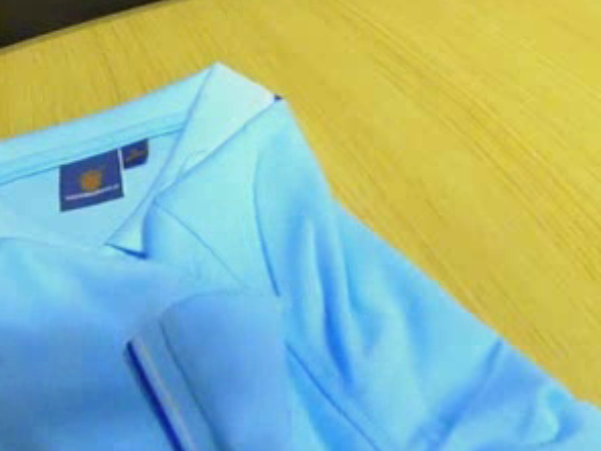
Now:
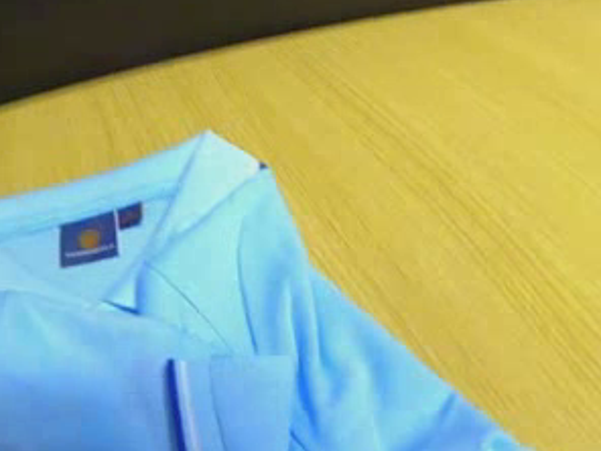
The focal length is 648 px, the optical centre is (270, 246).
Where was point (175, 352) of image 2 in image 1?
[183, 296]
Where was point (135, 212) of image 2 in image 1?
[140, 149]
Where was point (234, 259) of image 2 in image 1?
[250, 195]
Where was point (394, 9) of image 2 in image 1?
out of view
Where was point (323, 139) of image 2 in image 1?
[341, 72]
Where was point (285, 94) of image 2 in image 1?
[298, 29]
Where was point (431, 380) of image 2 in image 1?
[472, 325]
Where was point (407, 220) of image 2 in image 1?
[435, 154]
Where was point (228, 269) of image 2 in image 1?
[244, 206]
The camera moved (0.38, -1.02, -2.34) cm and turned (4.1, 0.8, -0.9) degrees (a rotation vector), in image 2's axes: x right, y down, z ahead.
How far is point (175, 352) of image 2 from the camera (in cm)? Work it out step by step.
In image 1: (183, 296)
Lens distortion: too large to triangulate
Depth by eye ≈ 23.1 cm
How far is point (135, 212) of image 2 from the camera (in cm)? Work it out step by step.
In image 1: (140, 149)
Lens distortion: too large to triangulate
Depth by eye ≈ 30.6 cm
